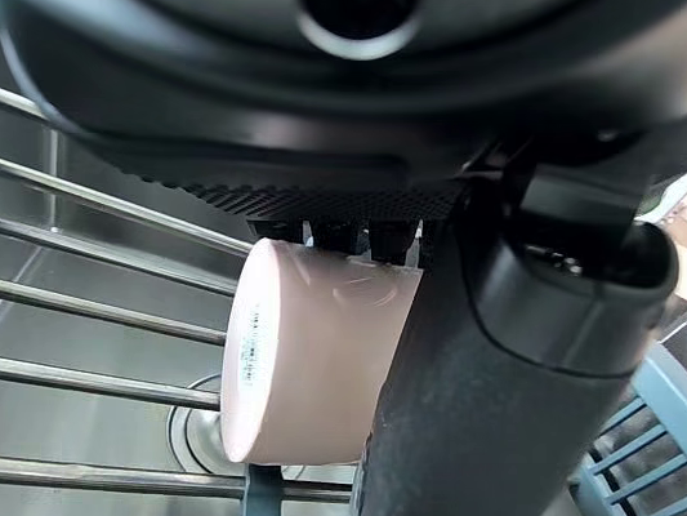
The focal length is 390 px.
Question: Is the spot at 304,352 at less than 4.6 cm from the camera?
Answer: no

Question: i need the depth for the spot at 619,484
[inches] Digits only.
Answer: 7.8

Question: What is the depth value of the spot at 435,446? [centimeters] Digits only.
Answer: 6.4

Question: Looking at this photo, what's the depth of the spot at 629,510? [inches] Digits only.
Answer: 7.5

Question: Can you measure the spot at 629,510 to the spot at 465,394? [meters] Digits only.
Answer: 0.222

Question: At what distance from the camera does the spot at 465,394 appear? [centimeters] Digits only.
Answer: 5.8

